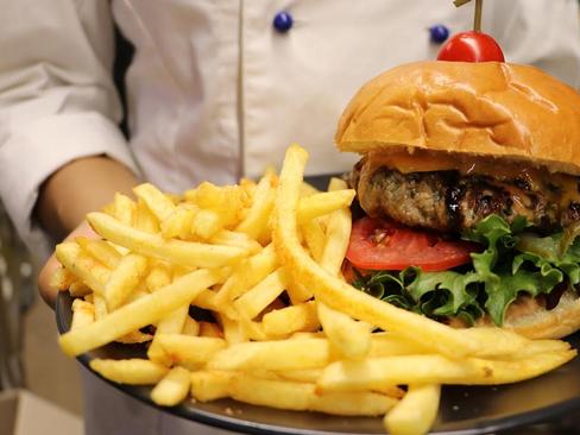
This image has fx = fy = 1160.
As far as I can tell, the beef patty at (472,197) is 19.4 inches from the camera.
Along the camera's viewing axis, the french fry at (436,371) is 16.5 inches out.
The estimated distance from the beef patty at (472,197) to the melted cheese slice at (479,166) is 0.7 inches.
The camera sees point (222,136) at a depth of 24.2 inches.
